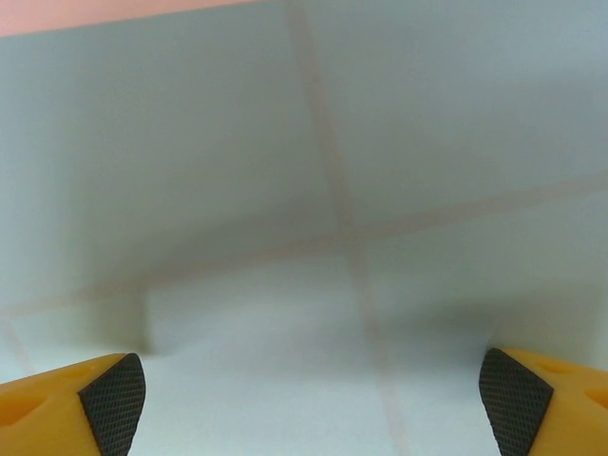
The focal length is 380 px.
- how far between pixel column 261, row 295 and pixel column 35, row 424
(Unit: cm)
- 5.0 centimeters
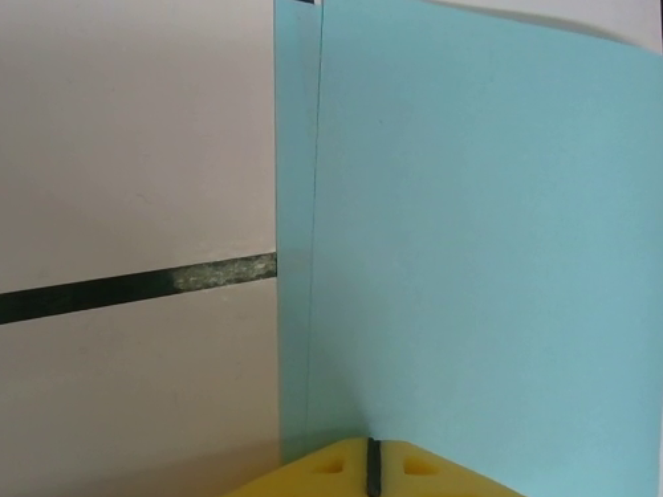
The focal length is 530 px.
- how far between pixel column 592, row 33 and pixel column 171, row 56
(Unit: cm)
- 9.4 centimeters
